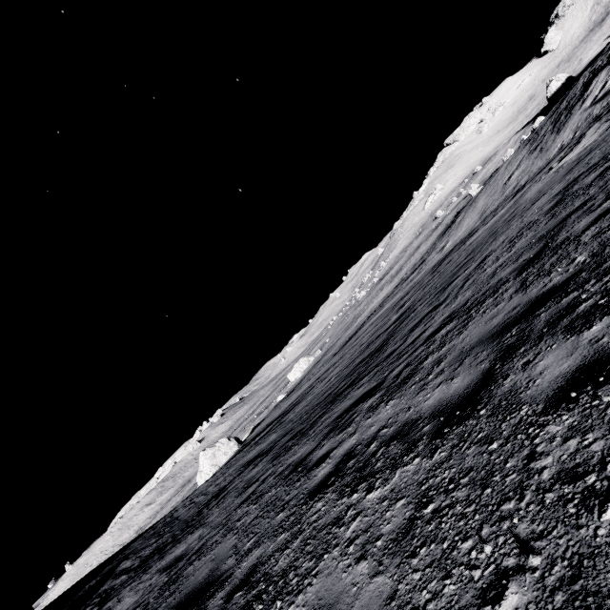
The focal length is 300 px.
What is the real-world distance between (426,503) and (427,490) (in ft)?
0.44

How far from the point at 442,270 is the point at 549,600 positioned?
1725cm

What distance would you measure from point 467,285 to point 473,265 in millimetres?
2283

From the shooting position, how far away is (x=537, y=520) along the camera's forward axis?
1454 mm

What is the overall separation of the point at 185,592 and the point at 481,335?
5.85 m

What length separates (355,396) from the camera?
7547mm

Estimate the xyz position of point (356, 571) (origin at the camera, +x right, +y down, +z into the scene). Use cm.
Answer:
(36, 185, 212)

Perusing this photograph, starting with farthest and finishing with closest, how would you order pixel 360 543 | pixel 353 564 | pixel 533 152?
pixel 533 152 → pixel 360 543 → pixel 353 564

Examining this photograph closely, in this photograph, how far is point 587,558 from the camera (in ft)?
3.87

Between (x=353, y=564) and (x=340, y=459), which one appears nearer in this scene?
(x=353, y=564)

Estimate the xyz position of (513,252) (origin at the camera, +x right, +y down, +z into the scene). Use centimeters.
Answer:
(509, -129, 745)

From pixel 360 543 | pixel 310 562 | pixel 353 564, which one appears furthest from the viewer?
pixel 310 562

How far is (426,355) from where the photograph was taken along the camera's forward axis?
18.2 ft

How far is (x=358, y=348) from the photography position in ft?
61.5

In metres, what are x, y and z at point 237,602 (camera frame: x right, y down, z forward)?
(-0.68, 3.00, 3.07)

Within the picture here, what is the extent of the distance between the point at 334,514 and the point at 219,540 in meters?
4.00

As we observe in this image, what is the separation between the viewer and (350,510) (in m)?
2.93

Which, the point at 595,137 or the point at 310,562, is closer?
the point at 310,562

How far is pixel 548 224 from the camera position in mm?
7070

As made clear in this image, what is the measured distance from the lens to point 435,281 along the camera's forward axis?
50.4ft

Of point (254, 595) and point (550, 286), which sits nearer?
point (254, 595)

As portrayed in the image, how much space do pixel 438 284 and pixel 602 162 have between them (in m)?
6.30

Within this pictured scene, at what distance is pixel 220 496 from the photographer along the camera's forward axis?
11008 millimetres
